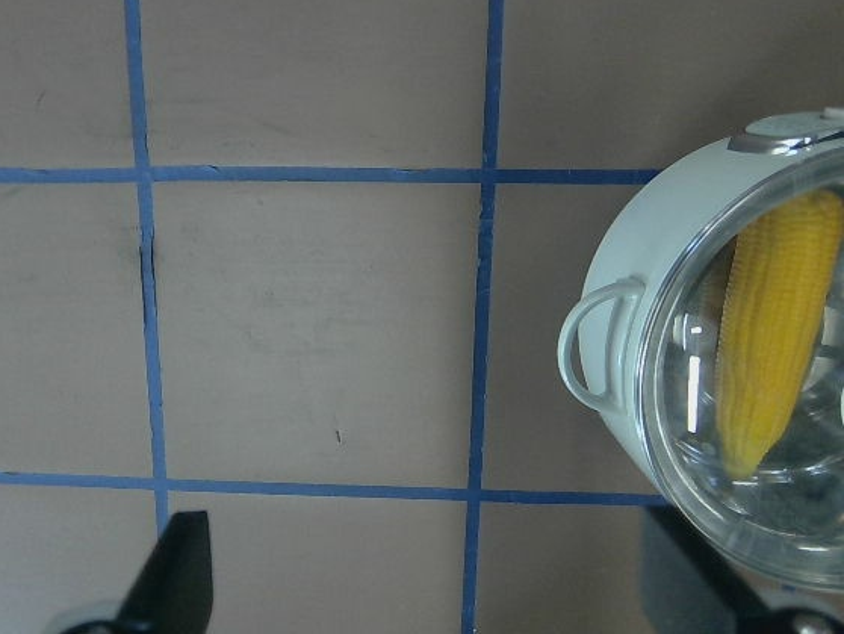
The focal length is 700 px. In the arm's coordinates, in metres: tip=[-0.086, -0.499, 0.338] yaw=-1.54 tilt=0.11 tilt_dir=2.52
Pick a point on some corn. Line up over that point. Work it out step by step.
Corn: pixel (781, 271)
Where the gripper would land: (415, 261)
Offset right in the image ≈ 0.203 m
Offset up in the image ≈ 0.011 m
Image right, in the arm's axes = (cos(yaw), sin(yaw)) = (cos(-1.54), sin(-1.54)) = (0.031, -1.000)
Image up, in the arm's axes = (-sin(yaw), cos(yaw)) = (1.000, 0.031)
Move = offset right × image right + offset up × image up = 0.203 × (0.031, -1.000) + 0.011 × (1.000, 0.031) = (0.017, -0.203) m
Target = tip + move = (-0.086, -0.499) + (0.017, -0.203) = (-0.069, -0.702) m
Length of the move = √(0.017² + (-0.203)²) = 0.204 m
Already lined up (within 0.02 m)? 0.204 ≥ 0.02, so no
